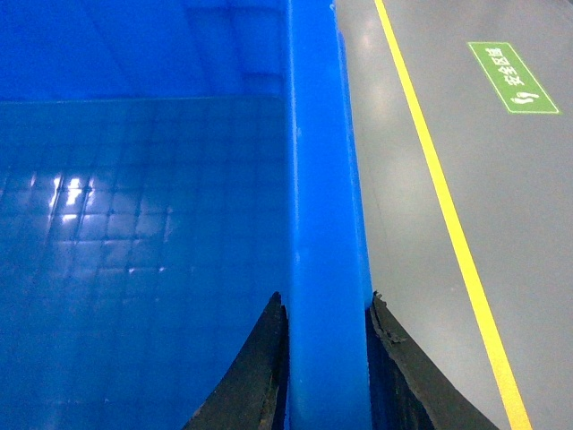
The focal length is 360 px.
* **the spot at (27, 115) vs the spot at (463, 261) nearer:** the spot at (27, 115)
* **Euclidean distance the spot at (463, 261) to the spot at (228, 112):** 1.126 m
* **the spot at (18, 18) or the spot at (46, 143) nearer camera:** the spot at (18, 18)
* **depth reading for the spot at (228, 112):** 0.276 m
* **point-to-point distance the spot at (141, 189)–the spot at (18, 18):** 0.124 m
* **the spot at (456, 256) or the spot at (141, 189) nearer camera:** the spot at (141, 189)
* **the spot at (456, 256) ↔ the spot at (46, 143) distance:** 1.196 m
